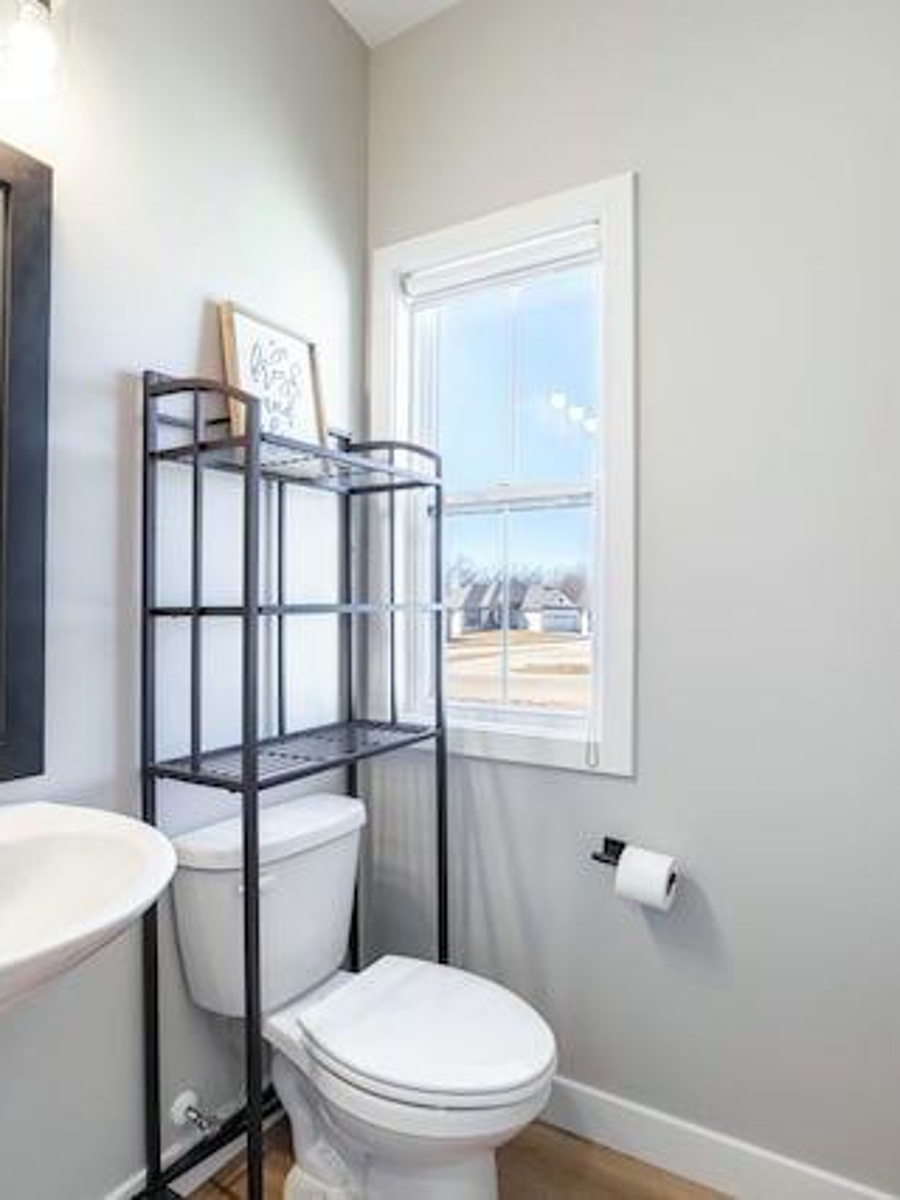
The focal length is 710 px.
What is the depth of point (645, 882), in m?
1.470
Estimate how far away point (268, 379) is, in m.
1.630
